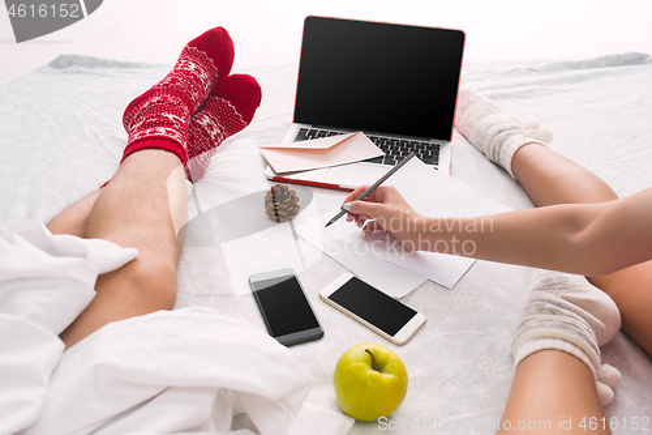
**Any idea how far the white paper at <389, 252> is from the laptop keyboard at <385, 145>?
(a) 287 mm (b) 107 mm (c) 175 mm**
(a)

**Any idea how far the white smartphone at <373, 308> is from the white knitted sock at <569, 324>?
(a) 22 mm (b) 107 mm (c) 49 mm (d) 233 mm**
(d)

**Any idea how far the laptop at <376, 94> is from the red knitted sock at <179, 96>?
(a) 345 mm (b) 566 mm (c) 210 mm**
(a)

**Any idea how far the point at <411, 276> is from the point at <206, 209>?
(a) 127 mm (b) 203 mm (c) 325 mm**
(c)

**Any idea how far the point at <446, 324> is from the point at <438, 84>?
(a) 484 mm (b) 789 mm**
(a)

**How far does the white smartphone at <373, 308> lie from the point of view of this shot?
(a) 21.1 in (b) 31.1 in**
(b)

